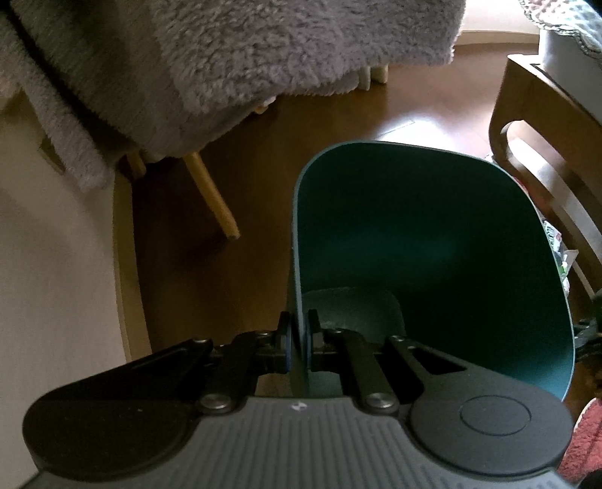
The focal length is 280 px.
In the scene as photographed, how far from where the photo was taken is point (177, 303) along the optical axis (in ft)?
1.701

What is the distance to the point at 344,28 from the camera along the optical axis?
149 mm

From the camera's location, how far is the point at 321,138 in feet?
2.135

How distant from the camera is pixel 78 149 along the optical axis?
223mm

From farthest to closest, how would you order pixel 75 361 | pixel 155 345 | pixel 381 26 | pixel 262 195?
pixel 262 195
pixel 155 345
pixel 75 361
pixel 381 26

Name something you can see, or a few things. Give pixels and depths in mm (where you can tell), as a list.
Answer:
- dark green trash bin [433, 241]
- grey blanket [263, 56]: 132 mm

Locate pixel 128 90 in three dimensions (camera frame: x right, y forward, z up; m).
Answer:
(-0.181, 0.228, 0.166)

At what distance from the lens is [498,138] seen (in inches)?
19.12

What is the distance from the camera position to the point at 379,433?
47mm

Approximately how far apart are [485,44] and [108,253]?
1628 millimetres

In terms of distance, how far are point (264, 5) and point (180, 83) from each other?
74 millimetres

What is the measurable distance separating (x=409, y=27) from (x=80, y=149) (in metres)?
0.337

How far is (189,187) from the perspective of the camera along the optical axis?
65.5 cm

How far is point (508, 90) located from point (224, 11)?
565mm

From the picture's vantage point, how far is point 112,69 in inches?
7.82

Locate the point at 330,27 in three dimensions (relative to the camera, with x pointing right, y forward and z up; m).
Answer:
(0.020, 0.135, 0.135)

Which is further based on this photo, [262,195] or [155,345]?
[262,195]
